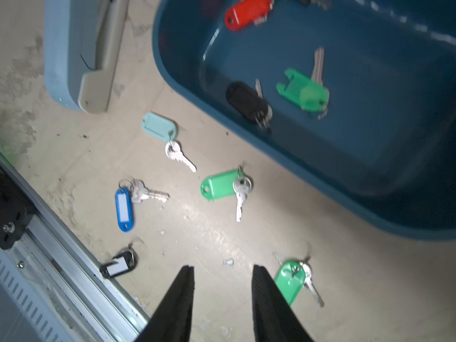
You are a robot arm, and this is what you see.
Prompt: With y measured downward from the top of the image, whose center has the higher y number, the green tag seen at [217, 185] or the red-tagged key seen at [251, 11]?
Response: the green tag

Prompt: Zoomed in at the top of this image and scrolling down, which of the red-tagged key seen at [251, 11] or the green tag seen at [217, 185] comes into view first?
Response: the red-tagged key

